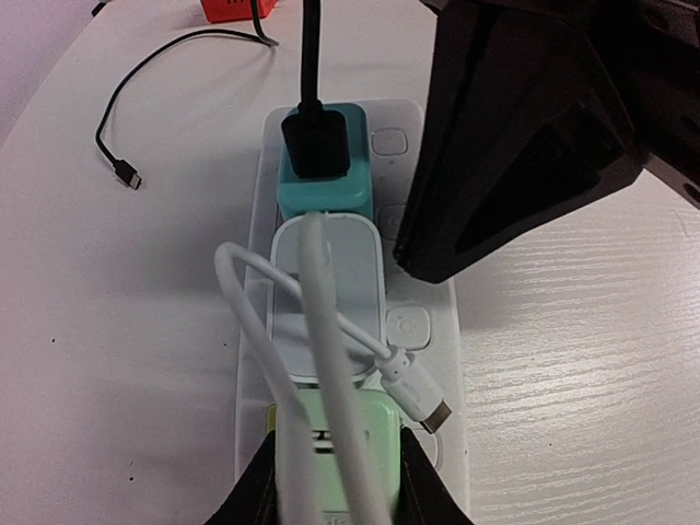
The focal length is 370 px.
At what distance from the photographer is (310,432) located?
7.1 centimetres

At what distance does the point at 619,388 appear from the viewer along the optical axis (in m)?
0.129

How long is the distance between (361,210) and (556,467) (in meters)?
0.132

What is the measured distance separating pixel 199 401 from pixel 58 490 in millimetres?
103

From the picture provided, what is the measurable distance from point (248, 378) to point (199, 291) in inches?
2.57

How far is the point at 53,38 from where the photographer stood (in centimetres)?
32.8

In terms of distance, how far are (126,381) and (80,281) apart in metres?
0.070

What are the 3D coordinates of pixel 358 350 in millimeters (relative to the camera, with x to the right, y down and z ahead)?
(4, 21, 82)

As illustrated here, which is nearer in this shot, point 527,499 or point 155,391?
point 527,499

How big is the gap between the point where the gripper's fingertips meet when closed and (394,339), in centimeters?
4.2

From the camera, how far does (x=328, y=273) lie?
0.084 meters

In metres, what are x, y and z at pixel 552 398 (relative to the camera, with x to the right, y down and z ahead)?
(0.091, 0.060, 0.132)

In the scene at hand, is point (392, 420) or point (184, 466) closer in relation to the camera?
point (392, 420)

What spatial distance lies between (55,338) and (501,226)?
22.2 cm

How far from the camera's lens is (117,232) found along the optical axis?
18.9cm

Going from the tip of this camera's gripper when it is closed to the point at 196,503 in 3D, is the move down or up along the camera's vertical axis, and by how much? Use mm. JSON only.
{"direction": "down", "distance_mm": 52}

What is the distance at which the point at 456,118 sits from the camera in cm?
7.8

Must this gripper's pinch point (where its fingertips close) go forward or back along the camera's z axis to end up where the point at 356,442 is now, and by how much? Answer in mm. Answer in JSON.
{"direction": "back", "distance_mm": 26}

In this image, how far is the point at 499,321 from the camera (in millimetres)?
150

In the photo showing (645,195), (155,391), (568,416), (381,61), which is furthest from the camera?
(381,61)

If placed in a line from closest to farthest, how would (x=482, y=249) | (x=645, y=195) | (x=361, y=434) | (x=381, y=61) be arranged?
(x=361, y=434) < (x=482, y=249) < (x=645, y=195) < (x=381, y=61)

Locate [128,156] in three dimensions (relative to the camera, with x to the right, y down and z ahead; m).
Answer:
(-0.141, -0.066, 0.216)

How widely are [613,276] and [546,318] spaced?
0.159 ft

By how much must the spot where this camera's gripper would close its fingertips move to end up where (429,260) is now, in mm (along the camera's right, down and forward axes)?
(26, -51, 12)

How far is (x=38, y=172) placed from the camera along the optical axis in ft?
0.742

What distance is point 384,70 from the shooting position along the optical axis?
0.227m

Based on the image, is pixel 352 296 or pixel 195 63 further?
pixel 195 63
